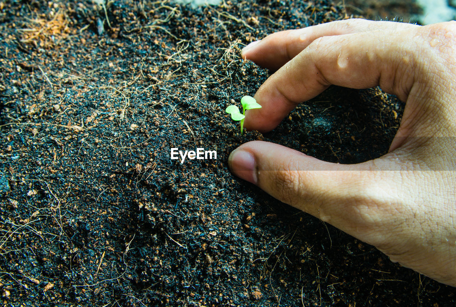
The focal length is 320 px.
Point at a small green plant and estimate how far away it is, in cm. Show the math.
Location: (245, 106)
Endpoints: (233, 120), (253, 97)
Span in pixels = sqrt((253 - 233)**2 + (120 - 97)**2) = 30 px
Real span ~ 1.5 cm
Depth = focal length * real span / span in pixels = 320 * 1.5 / 30 = 16.0 cm
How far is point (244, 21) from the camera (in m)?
0.216
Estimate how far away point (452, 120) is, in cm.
12.9
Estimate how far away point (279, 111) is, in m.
0.172
